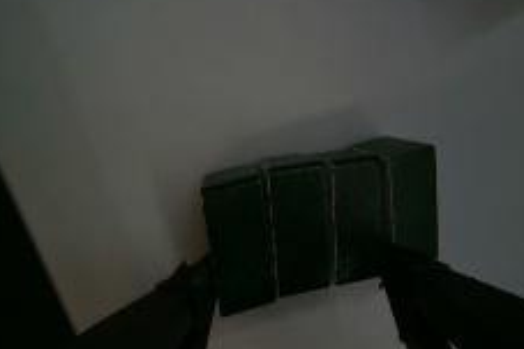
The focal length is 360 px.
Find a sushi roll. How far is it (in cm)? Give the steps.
Location: (326, 225)
Edge pixels: (273, 227), (328, 227)
Size in pixels = 328 - 273 = 55 px
Physical size ≈ 2.2 cm
Depth = focal length · physical size / size in pixels = 360 · 2.2 / 55 = 14.4 cm
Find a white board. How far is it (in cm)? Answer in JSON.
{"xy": [192, 68], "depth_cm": 16.5}
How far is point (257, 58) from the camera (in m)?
0.172
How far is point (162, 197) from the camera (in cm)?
16.9
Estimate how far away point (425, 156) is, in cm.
14.3
